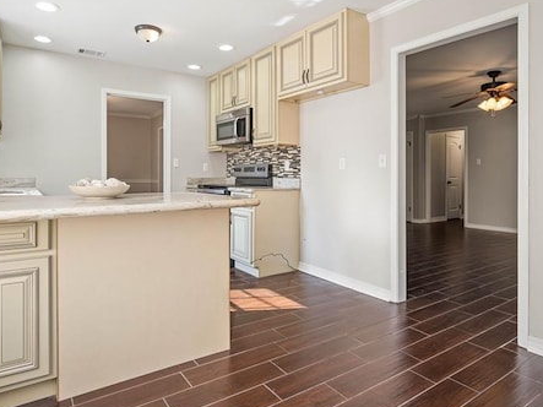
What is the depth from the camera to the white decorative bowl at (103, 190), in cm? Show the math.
Opposite edges: (71, 190), (129, 189)
True span across the view ≈ 30.3 cm
Span in the image = √((129 - 71)² + (190 - 189)²) = 58 px
Focal length ≈ 360 px
Distance from the camera = focal length · true span / span in the image = 360 · 30.3 / 58 = 188.1 cm
